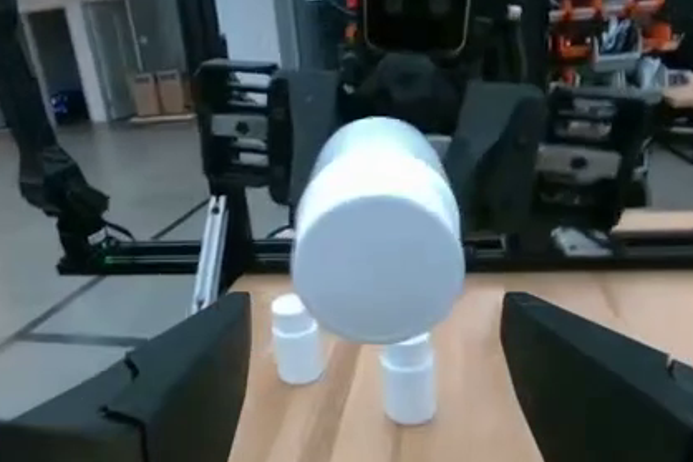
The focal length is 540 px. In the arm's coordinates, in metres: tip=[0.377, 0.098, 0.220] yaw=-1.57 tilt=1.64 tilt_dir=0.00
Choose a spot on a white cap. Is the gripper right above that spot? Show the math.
White cap: pixel (377, 260)
Where the gripper would land: below the picture
Offset right in the picture ≈ 0.002 m
Offset up in the picture ≈ -0.008 m (as if seen from straight overhead; perspective puts the point's pixel above the landing spot)
Picture right, in the arm's axes = (cos(yaw), sin(yaw)) = (cos(-1.57), sin(-1.57)) = (0.001, -1.000)
Picture up, in the arm's axes = (-sin(yaw), cos(yaw)) = (1.000, 0.001)
Move = offset right · picture right + offset up · picture up = 0.002 · (0.001, -1.000) + (-0.008) · (1.000, 0.001) = (-0.008, -0.002) m
Target = tip + move = (0.377, 0.098) + (-0.008, -0.002) = (0.369, 0.096) m
Distance to move = √((-0.008)² + (-0.002)²) = 0.008 m
Lined up (within 0.02 m)? 0.008 < 0.02, so yes
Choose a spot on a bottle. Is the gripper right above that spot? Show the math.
Bottle: pixel (295, 332)
Where the gripper would land: below the picture
Offset right in the picture ≈ -0.054 m
Offset up in the picture ≈ 0.302 m
Picture right, in the arm's axes = (cos(yaw), sin(yaw)) = (cos(-1.57), sin(-1.57)) = (0.001, -1.000)
Picture up, in the arm's axes = (-sin(yaw), cos(yaw)) = (1.000, 0.001)
Move = offset right · picture right + offset up · picture up = -0.054 · (0.001, -1.000) + 0.302 · (1.000, 0.001) = (0.302, 0.054) m
Target = tip + move = (0.377, 0.098) + (0.302, 0.054) = (0.679, 0.152) m
Distance to move = √(0.302² + 0.054²) = 0.307 m
Lined up (within 0.02 m)? 0.307 ≥ 0.02, so no
